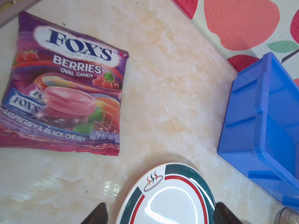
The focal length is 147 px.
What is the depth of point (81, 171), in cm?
18.7
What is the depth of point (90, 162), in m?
0.194
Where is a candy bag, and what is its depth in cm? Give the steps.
Location: (63, 87)
Edge pixels: (49, 149), (82, 34)
Apparent span = sqrt((82 - 49)^2 + (149 - 34)^2) = 120 px
Real span: about 14.8 cm
Distance = focal length * real span / apparent span = 147 * 14.8 / 120 = 18.1 cm
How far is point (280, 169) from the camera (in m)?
0.243
